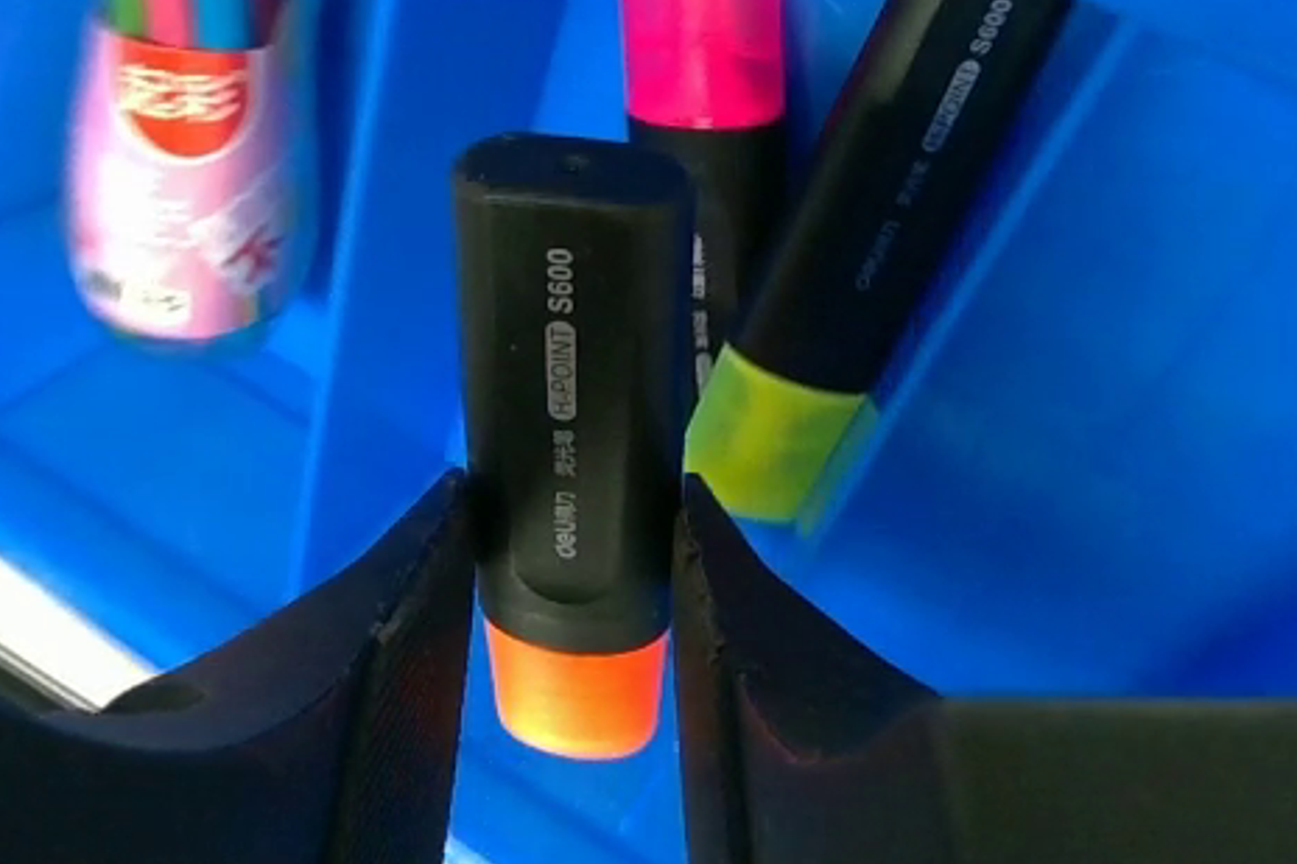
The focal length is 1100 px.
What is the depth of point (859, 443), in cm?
18.6
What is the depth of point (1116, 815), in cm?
3.2
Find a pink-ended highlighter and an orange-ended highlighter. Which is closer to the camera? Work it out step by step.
Pink-ended highlighter: pixel (700, 4), depth: about 16.7 cm
Orange-ended highlighter: pixel (571, 222), depth: about 10.8 cm
Comparison: 10.8 < 16.7
Closer: orange-ended highlighter
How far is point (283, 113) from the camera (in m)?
0.203
